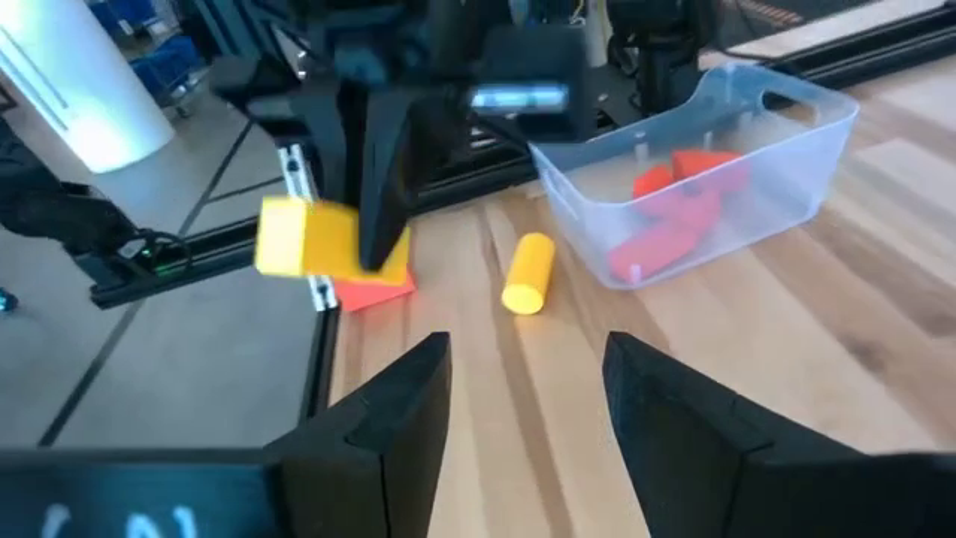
Depth-wise, along the approach, the yellow cylinder lies in front of the fingers by 0.237m.
In the pointing direction, the distance still to close between the jaws and the red block seen at <360, 296> is 0.273m.
The red block seen at <360, 296> is positioned to the gripper's left.
